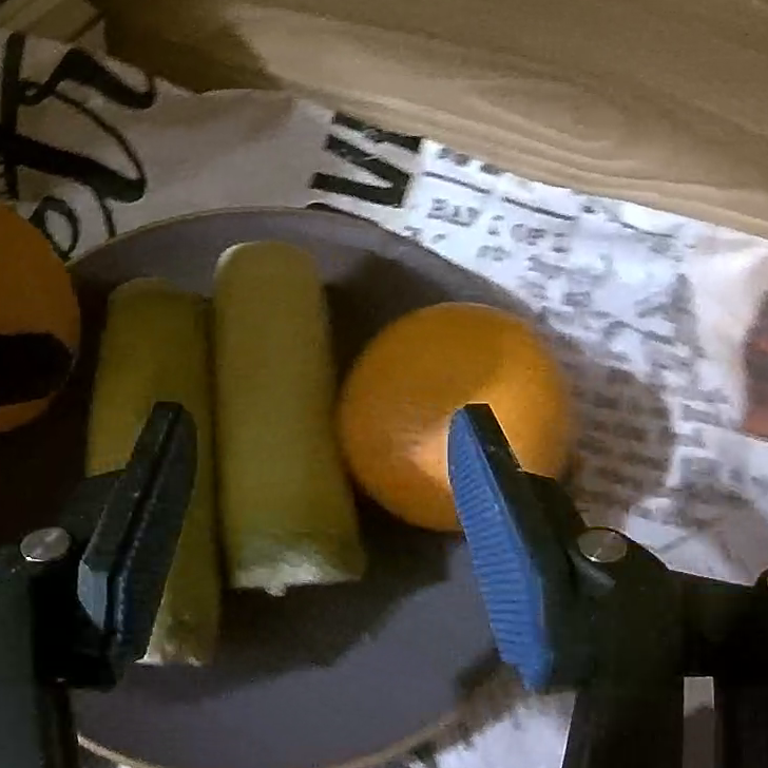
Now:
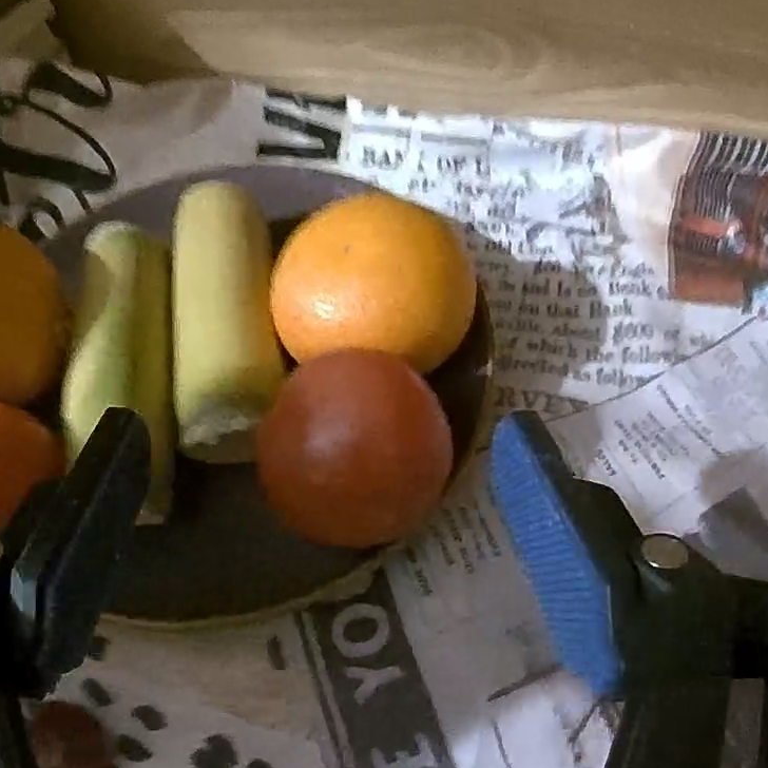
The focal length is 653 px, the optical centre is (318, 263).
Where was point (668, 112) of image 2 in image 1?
[767, 223]
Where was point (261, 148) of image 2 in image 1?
[316, 179]
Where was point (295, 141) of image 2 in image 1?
[357, 178]
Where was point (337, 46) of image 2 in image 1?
[421, 80]
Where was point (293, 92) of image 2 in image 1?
[363, 121]
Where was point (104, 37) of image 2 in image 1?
[151, 18]
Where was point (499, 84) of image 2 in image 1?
[596, 159]
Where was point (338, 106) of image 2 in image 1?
[411, 145]
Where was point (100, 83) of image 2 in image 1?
[143, 81]
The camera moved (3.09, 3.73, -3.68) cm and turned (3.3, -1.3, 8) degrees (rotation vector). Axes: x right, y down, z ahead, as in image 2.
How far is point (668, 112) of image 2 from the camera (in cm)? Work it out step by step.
Match in image 1: (767, 223)
Lens distortion: too large to triangulate
Estimated depth ≈ 25.6 cm
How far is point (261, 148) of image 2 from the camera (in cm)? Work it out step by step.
Match in image 1: (316, 179)
Lens distortion: small
Corrected for the turn = (316, 179) rotated by (-3.3, 1.3, -8) degrees = (322, 217)
Parallax in y = 217 - 148 = 69 px
Pixels from centre = 217 - 263 = -46 px
Depth = (focal length · move down - pixels from centre · move ahead) / parallax = (653 · 3.73 - (-46) · (-3.68)) / 69 = (2435.69 - 169.28) / 69 = 2266.41 / 69 = 32.8 cm
